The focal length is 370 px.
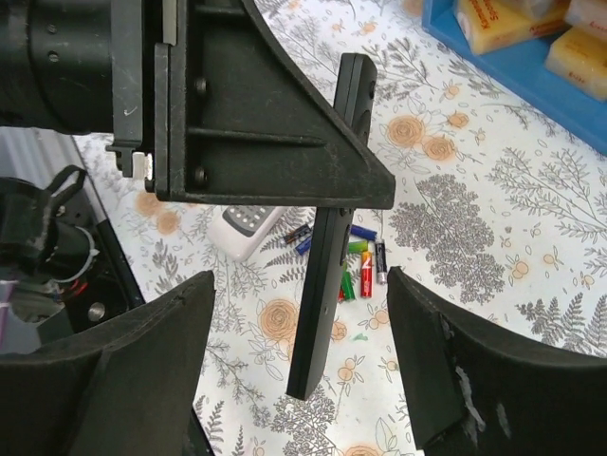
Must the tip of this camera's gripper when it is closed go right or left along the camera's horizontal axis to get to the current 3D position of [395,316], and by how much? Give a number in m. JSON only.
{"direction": "right", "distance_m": 0.035}

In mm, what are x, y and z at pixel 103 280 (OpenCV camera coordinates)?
(-223, 54, 413)

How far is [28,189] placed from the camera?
0.335 m

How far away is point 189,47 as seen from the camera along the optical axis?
116 millimetres

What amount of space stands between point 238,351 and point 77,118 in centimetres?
27.1

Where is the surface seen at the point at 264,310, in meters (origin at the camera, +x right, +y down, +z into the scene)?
(-0.039, 0.077, 0.369)

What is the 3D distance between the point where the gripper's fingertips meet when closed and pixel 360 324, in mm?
214

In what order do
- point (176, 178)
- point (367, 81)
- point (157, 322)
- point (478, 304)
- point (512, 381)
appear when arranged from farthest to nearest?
point (478, 304) → point (367, 81) → point (176, 178) → point (157, 322) → point (512, 381)

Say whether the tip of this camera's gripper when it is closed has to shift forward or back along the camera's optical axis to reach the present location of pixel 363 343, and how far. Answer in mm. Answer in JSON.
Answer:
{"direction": "forward", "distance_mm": 190}

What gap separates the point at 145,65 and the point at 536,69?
403mm

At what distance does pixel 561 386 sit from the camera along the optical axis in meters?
0.050

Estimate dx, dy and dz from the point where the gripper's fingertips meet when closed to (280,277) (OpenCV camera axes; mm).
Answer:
(-22, 27, 227)

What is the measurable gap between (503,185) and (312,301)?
285 mm

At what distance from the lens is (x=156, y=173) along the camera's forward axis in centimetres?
12.1

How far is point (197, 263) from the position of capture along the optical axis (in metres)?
0.401

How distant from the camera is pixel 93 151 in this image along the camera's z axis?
488 millimetres

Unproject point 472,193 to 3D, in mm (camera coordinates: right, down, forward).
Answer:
(165, -38, 362)

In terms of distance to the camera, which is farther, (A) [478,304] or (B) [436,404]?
(A) [478,304]

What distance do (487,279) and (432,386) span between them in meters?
0.270

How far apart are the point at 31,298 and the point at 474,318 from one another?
0.501m

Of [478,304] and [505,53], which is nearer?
[478,304]

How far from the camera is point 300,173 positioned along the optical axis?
0.451 feet

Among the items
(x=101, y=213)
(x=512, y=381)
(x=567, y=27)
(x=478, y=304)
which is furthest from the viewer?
(x=101, y=213)

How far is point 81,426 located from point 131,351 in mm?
18

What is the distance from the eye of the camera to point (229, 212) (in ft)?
1.292

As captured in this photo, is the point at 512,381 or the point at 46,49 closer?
the point at 512,381

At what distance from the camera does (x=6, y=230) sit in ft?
1.024
